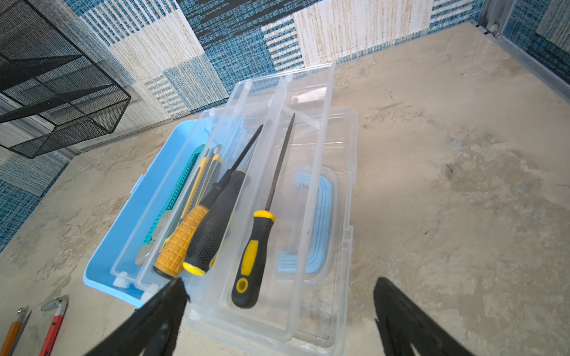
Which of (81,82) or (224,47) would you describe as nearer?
(224,47)

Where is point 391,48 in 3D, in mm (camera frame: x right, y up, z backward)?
(212, 241, -411)

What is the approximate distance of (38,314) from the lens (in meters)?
0.34

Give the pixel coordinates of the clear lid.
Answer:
(347, 147)

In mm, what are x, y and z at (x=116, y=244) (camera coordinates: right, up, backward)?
(-241, -90, -287)

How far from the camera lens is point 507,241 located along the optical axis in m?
0.20

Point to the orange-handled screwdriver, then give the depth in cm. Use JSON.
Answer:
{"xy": [180, 245], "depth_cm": 15.6}

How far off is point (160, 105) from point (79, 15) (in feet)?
0.71

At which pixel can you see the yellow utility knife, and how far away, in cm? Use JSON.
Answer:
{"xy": [200, 175], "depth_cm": 25.5}

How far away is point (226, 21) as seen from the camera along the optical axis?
1.383ft

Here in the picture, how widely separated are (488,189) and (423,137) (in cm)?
9.0

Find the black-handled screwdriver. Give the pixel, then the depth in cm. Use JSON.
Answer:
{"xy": [212, 226], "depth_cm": 15.2}

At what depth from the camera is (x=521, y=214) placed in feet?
0.68

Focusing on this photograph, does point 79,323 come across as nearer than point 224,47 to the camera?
Yes

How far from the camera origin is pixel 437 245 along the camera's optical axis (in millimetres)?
215

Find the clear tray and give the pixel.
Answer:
(309,172)

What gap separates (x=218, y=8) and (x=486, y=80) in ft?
1.56

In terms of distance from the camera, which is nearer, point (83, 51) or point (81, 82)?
point (83, 51)

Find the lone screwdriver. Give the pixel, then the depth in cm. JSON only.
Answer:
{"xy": [254, 257], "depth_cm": 13.8}

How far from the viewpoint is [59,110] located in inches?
22.79

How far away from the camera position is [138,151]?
53.6 centimetres

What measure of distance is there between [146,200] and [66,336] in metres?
0.22

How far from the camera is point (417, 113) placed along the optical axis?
0.31 meters
